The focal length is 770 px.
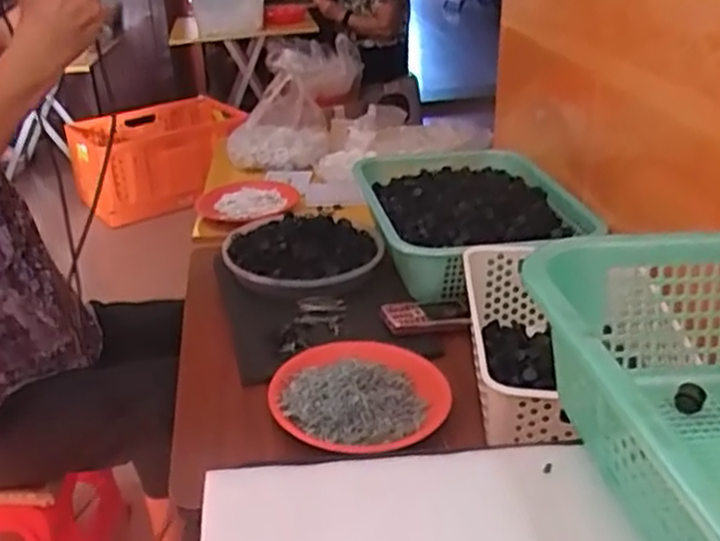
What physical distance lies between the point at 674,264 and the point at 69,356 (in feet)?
3.017

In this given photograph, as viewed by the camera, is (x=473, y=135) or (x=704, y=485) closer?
(x=704, y=485)

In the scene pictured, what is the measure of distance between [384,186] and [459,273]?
0.366 meters

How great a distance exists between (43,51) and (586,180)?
33.80 inches

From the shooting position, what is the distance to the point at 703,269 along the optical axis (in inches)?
20.62

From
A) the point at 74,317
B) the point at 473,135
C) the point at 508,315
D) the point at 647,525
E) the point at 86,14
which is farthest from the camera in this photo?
the point at 473,135

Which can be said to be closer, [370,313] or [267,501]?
[267,501]

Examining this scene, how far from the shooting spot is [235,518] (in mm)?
420

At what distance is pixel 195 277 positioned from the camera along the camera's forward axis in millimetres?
1139

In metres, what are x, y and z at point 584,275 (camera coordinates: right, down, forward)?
(0.145, 0.003, 0.507)

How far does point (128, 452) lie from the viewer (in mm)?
1072

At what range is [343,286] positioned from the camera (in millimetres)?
1053

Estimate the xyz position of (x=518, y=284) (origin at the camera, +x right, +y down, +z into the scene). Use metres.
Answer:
(0.201, 0.018, 0.997)

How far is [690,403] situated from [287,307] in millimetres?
602

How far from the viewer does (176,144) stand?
2730 millimetres

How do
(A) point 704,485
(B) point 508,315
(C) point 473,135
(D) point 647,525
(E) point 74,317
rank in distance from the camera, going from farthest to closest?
(C) point 473,135 > (E) point 74,317 > (B) point 508,315 > (D) point 647,525 > (A) point 704,485

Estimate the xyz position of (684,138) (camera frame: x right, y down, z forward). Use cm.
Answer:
(46.7, -19.1, 114.3)

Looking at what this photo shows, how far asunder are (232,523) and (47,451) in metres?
0.750

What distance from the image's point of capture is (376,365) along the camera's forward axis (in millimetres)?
880

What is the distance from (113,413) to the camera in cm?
107.4

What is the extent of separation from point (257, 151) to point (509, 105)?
0.568 metres

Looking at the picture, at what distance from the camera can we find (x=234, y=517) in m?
0.420
